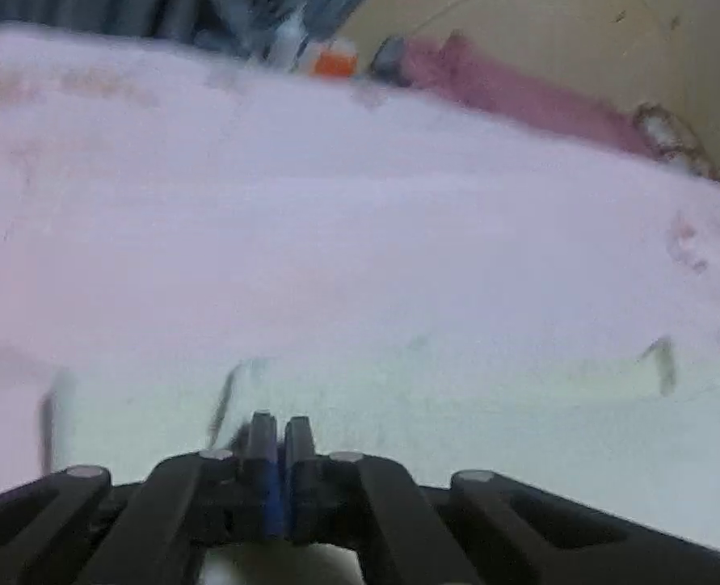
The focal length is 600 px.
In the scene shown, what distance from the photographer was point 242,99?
0.30 m

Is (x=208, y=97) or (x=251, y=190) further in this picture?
(x=208, y=97)

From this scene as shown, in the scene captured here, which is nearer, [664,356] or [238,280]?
[238,280]

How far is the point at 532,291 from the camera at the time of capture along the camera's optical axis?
0.29m

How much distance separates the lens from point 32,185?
0.19 m

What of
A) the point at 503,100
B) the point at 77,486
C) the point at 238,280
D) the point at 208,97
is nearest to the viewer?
the point at 77,486

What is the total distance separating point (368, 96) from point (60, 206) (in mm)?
241

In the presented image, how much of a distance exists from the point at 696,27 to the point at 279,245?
7.409 ft

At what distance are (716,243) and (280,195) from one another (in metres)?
0.47

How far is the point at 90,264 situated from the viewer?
180 millimetres

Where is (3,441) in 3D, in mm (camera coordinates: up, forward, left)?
(-37, 125, 86)

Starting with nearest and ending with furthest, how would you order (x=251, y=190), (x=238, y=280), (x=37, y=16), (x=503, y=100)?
(x=238, y=280), (x=251, y=190), (x=37, y=16), (x=503, y=100)

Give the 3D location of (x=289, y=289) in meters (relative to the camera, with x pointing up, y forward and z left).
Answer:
(0.001, 0.216, 0.025)

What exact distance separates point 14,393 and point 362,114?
0.894 feet

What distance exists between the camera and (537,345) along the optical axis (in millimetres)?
257

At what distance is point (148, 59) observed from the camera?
295mm

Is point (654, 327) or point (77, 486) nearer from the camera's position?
point (77, 486)

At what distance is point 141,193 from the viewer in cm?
21.5

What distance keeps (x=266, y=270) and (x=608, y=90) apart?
6.559 ft

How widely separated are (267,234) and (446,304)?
81 millimetres

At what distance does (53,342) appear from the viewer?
0.15m

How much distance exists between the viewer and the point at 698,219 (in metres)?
0.54

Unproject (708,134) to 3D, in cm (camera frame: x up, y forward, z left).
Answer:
(66.7, 222.9, -153.3)
